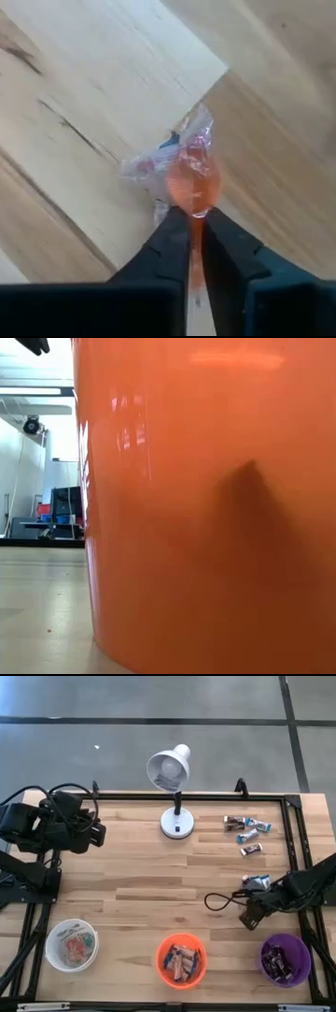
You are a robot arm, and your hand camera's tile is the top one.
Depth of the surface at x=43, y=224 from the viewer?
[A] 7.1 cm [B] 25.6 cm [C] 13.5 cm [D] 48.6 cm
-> C
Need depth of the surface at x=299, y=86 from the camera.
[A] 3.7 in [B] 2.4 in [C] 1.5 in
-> A
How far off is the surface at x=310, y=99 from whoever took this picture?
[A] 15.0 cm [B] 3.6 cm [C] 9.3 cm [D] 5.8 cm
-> C
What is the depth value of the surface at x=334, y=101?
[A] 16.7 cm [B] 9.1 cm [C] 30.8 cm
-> B
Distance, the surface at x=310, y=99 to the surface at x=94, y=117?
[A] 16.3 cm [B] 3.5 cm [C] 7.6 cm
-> C
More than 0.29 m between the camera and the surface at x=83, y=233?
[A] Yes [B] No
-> B
